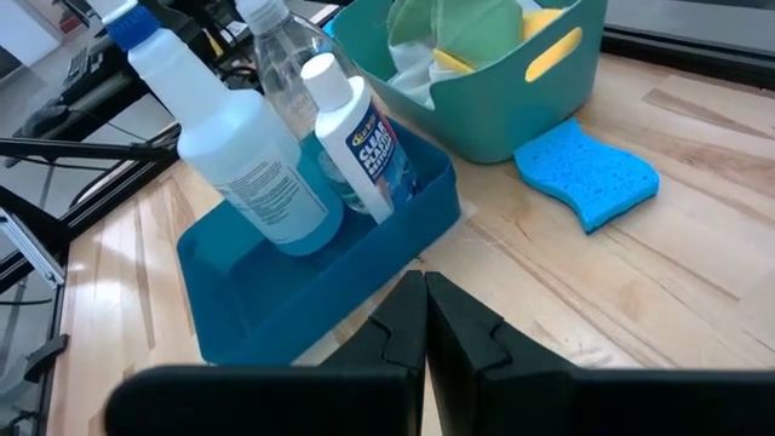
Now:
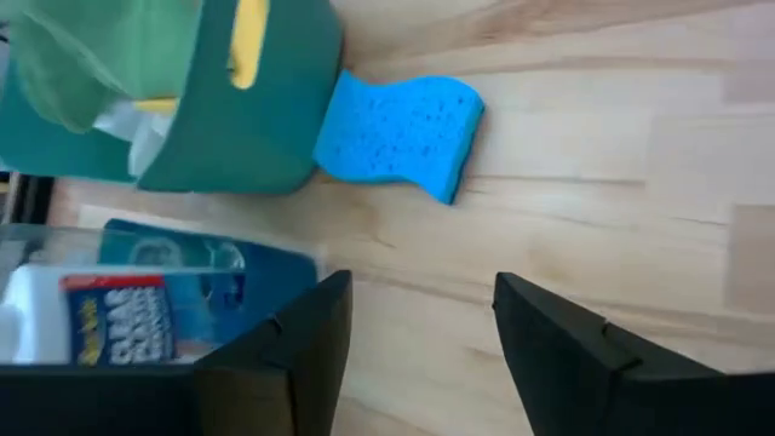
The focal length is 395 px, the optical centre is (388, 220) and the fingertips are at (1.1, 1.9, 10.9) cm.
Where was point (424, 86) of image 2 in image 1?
[624, 157]
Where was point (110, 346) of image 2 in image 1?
[365, 145]
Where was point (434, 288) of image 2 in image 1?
[537, 274]
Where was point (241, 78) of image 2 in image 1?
[529, 75]
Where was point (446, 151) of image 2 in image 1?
[612, 199]
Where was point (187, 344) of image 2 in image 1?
[382, 181]
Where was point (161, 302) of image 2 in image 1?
[390, 149]
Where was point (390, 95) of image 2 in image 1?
[597, 148]
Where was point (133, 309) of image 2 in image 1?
[381, 139]
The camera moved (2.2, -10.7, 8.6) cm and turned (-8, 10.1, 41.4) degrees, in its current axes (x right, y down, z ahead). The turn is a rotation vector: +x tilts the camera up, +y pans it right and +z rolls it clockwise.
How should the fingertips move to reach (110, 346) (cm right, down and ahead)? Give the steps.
Same point in image 1: (365, 145)
Lens distortion: small
With the camera's turn undone = (365, 145) rotated by (8, -10.1, -41.4) degrees = (230, 149)
Parallax in y = 149 - 346 = -197 px
Pixels from centre = 149 - 220 = -71 px
Depth = (focal length × move down - pixels from centre × move ahead) / parallax = (395 × (-10.7) - (-71) × 8.6) / (-197) = (-4226.5 - (-610.6)) / (-197) = -3615.9 / (-197) = 18.4 cm
Right of the camera ≈ -13.1 cm
Down from the camera ≈ 6.0 cm
From the fingertips = (right, down, depth) - fingertips = (-13.1, 6.0, 18.4) - (1.1, 1.9, 10.9) = (-14.2, 4.1, 7.5) cm
If I closed now, would that point be between the fingertips? no
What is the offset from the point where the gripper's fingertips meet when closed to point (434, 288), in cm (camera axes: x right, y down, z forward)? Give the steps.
Same point in image 1: (537, 274)
Lens distortion: small
With the camera's turn undone = (537, 274) rotated by (8, -10.1, -41.4) degrees = (448, 138)
Parallax in y = 138 - 288 = -150 px
Pixels from centre = 138 - 220 = -82 px
Depth = (focal length × move down - pixels from centre × move ahead) / parallax = (395 × (-10.7) - (-82) × 8.6) / (-150) = (-4226.5 - (-705.2)) / (-150) = -3521.3 / (-150) = 23.5 cm
Right of the camera = (x - centre x) × depth / focal length = (434 - 388) × 23.5 / 395 = 2.7 cm
Down from the camera = (y - centre y) × depth / focal length = (288 - 220) × 23.5 / 395 = 4.0 cm
From the fingertips = (right, down, depth) - fingertips = (2.7, 4.0, 23.5) - (1.1, 1.9, 10.9) = (1.6, 2.1, 12.6) cm
If I closed now, would that point be between the fingertips? no
